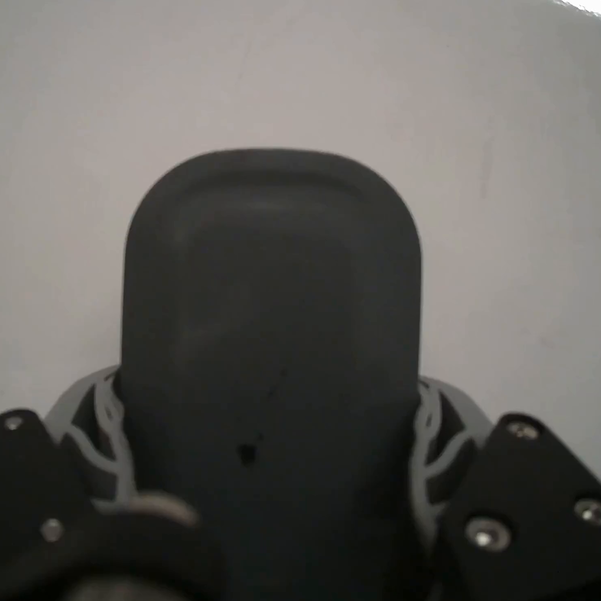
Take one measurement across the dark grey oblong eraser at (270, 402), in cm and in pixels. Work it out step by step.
True span ≈ 7.5 cm
Opposite edges: (120, 396), (416, 409)
Apparent span = √((416 − 120)² + (409 − 396)²) = 296 px
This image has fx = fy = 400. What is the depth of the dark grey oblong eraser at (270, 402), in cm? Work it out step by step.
Distance = focal length × true span / apparent span = 400 × 7.5 / 296 = 10.1 cm
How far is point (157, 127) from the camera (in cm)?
22.4
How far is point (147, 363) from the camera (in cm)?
9.7
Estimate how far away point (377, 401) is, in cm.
9.7
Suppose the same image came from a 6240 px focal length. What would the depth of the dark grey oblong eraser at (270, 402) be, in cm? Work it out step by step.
Distance = focal length × true span / apparent span = 6240 × 7.5 / 296 = 158.1 cm
